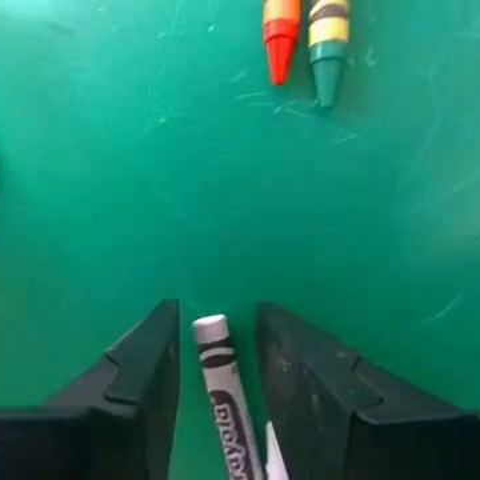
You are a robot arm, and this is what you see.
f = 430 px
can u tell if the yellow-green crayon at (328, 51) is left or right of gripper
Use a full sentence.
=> Relative to my fingers, the yellow-green crayon at (328, 51) is on my right.
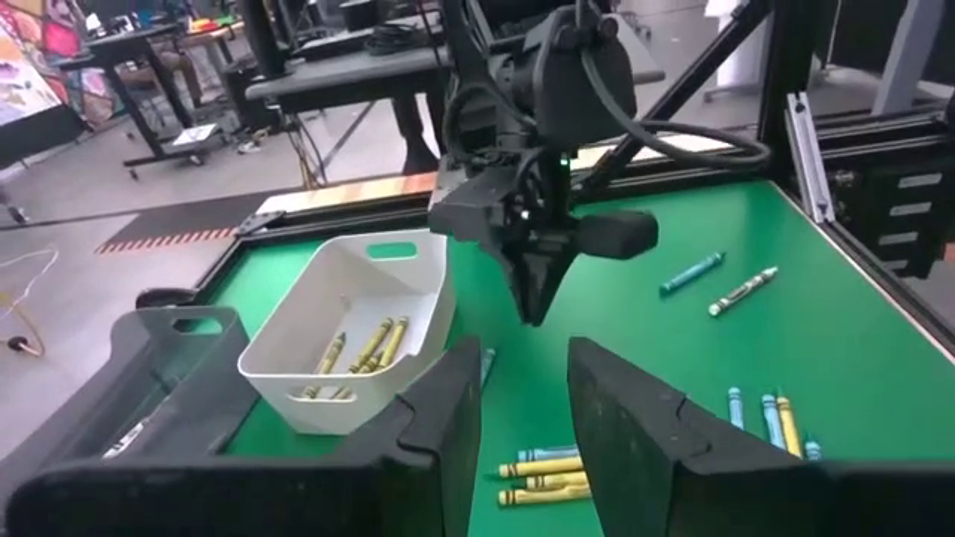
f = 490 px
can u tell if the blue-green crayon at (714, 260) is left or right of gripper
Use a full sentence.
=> Relative to my fingers, the blue-green crayon at (714, 260) is on my right.
